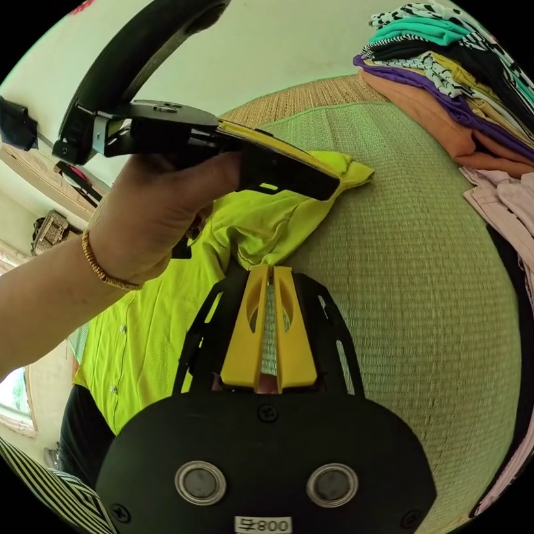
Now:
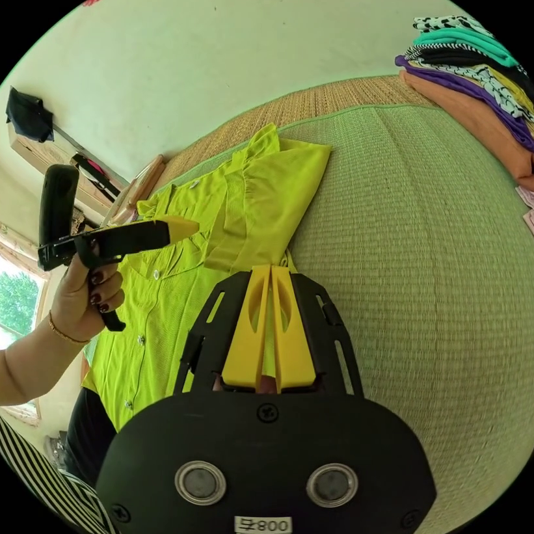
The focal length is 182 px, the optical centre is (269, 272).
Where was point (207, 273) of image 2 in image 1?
[174, 266]
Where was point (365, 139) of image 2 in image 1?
[309, 140]
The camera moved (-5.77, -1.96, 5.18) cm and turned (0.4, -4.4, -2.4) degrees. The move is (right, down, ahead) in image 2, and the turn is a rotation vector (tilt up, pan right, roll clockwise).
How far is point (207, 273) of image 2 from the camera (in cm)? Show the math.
Same point in image 1: (174, 266)
Lens distortion: too large to triangulate
Estimated depth ≈ 30.3 cm
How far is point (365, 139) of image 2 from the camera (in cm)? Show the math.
Same point in image 1: (309, 140)
Lens distortion: too large to triangulate
Estimated depth ≈ 25.1 cm
